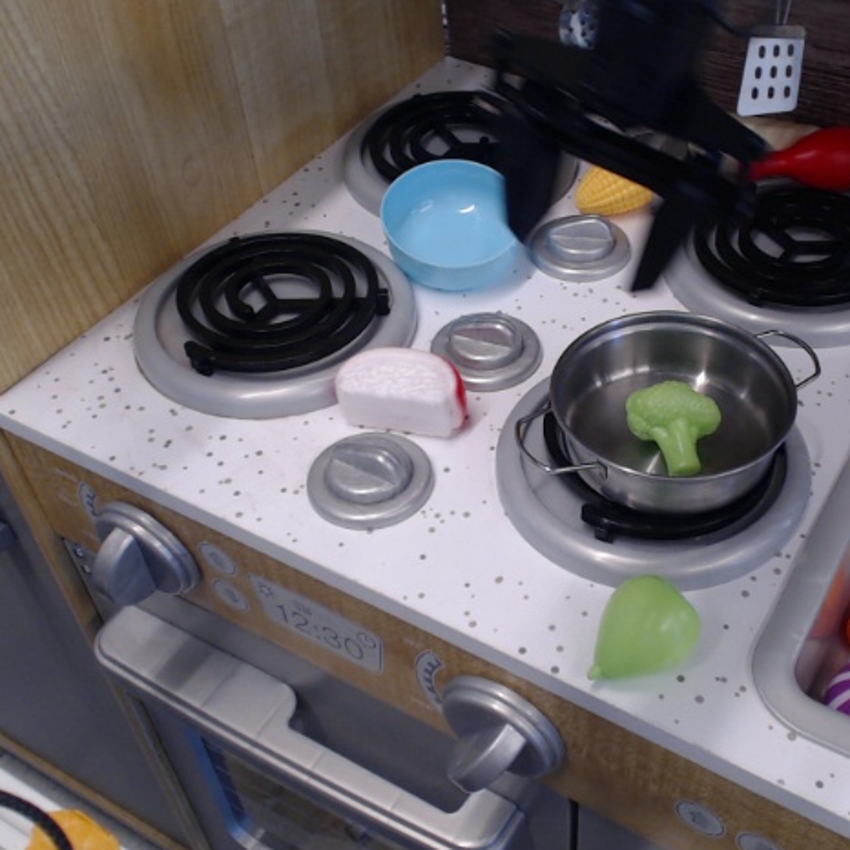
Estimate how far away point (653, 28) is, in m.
0.340
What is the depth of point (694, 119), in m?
0.367
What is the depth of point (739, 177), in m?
0.369
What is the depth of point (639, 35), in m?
0.343
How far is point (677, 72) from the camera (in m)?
0.358
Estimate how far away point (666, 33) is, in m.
0.339
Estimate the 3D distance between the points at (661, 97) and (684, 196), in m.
0.033
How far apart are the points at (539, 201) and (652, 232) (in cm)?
5.7
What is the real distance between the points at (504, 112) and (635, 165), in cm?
4.8
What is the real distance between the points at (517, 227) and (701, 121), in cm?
8.0
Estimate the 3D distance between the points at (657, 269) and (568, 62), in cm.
7.6
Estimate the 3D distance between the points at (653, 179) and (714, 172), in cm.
2.2
